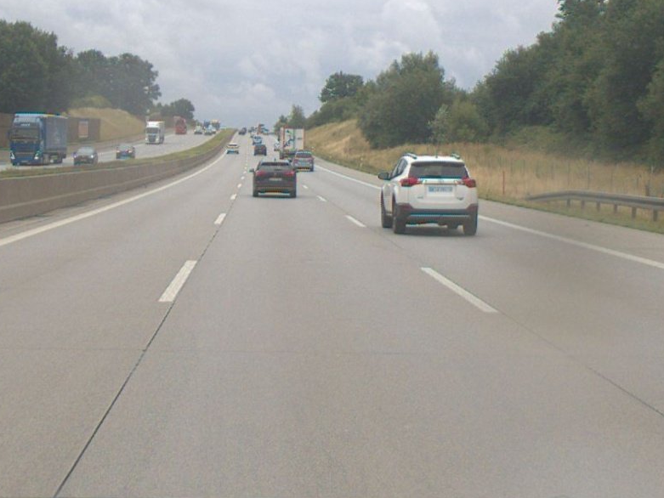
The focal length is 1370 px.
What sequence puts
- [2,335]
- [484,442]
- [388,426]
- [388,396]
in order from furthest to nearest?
[2,335] → [388,396] → [388,426] → [484,442]

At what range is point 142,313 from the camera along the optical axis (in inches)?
538

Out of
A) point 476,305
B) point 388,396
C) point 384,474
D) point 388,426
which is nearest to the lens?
point 384,474

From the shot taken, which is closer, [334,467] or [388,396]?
[334,467]

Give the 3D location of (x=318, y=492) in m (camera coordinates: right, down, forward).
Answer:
(-0.07, 1.08, 6.51)

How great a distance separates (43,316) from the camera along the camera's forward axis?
13.4 m

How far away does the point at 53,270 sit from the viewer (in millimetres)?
18587

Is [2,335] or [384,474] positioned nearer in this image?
[384,474]

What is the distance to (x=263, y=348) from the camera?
449 inches

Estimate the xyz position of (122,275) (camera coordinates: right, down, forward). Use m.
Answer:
(-2.72, 0.33, 17.83)

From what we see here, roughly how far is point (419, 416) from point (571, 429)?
3.00 feet

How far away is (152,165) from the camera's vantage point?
76480 mm

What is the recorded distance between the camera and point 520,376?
10093 mm

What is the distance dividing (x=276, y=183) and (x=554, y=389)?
4264cm

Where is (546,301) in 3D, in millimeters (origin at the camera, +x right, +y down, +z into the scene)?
(2407, 557, 15558)

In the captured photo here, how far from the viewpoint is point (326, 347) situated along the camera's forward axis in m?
11.5

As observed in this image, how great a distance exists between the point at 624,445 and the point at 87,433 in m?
2.98

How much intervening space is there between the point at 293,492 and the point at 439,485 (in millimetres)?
704

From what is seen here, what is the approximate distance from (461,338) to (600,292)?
5.07 m

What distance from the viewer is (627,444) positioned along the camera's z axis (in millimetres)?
7686

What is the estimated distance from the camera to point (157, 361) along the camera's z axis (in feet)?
34.7

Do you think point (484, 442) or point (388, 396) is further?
point (388, 396)

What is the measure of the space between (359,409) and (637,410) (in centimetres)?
176
